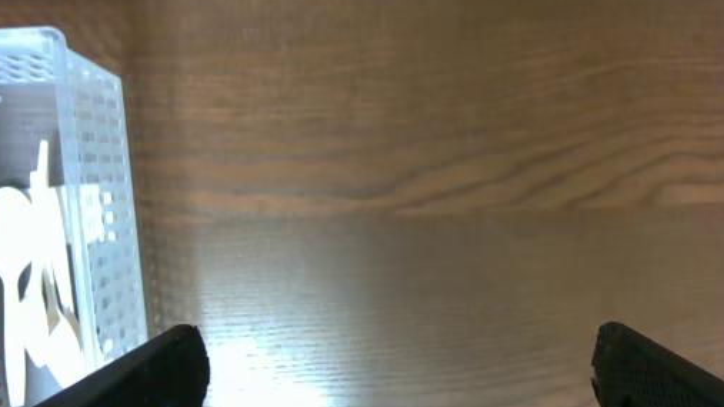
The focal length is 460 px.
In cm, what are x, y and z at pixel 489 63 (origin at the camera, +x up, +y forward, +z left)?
(11.3, 36.6, -10.3)

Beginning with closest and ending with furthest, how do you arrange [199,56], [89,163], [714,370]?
[89,163] → [199,56] → [714,370]

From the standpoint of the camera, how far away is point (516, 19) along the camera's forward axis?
1.194ft

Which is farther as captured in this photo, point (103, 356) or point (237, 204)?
point (237, 204)

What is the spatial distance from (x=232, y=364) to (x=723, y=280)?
423 millimetres

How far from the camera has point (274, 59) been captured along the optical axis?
0.364 metres

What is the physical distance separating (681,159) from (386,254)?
0.866 ft

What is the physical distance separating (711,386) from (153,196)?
37.5 centimetres

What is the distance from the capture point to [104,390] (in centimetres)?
6.8

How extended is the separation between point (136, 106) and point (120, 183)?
0.063 meters

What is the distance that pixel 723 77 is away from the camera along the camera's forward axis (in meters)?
0.370

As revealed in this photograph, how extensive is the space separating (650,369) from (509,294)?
1.054ft

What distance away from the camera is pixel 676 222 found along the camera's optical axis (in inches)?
14.90

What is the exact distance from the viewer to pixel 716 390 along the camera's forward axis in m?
0.062

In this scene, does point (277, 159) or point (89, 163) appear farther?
point (277, 159)

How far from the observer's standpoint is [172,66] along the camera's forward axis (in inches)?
14.32

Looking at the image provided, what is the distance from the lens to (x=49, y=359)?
363mm

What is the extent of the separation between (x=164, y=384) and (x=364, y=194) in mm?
295

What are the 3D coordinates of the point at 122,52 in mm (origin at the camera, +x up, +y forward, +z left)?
(116, 362, 183)

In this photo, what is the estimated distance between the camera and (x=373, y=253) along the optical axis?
1.237ft

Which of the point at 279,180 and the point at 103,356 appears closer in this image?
the point at 103,356

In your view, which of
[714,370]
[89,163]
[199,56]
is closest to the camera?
[89,163]

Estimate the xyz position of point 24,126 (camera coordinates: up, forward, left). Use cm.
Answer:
(5.9, 36.3, 25.4)
